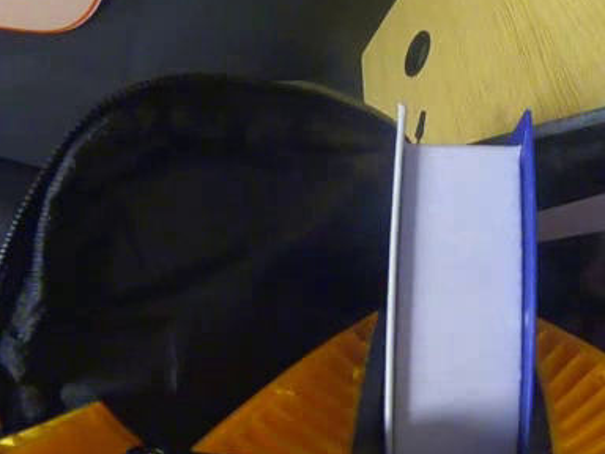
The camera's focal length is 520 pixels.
**Question:** What's the distance to the blue-covered book seen at <452, 371> from the camera position, in cm? Leave out the unit.
**Answer:** 11.6

**Question:** How far away does the spot at <426, 254> sit from the point where this was shot, in cm? Leave out the unit.
**Answer:** 12.6

**Question:** Please determine whether the spot at <319, 427> is closer to the camera than the spot at <271, 63>. Return a boolean.
**Answer:** true

